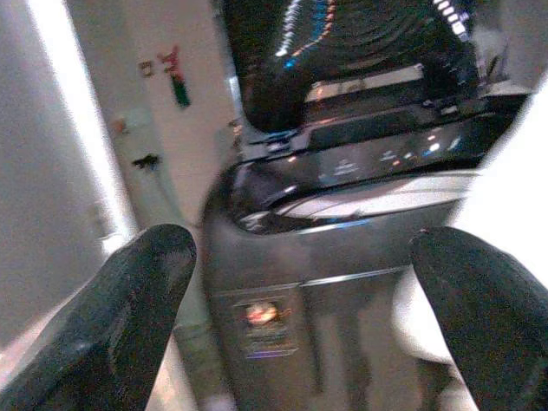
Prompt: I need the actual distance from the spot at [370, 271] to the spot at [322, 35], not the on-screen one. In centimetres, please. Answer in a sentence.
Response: The spot at [370, 271] and the spot at [322, 35] sit about 47.4 centimetres from each other.

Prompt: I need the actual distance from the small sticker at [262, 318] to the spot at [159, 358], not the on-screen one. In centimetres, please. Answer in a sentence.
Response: The small sticker at [262, 318] and the spot at [159, 358] sit about 27.7 centimetres from each other.

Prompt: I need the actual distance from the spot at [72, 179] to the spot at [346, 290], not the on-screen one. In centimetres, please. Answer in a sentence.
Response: The spot at [72, 179] and the spot at [346, 290] sit about 25.3 centimetres from each other.

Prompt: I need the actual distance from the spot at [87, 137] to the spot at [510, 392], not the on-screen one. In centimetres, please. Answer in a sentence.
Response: The spot at [87, 137] and the spot at [510, 392] sit about 31.6 centimetres from each other.

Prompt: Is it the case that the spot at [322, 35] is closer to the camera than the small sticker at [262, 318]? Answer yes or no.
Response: No.

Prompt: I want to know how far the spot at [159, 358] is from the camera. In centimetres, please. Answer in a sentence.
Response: The spot at [159, 358] is at a depth of 7.8 centimetres.

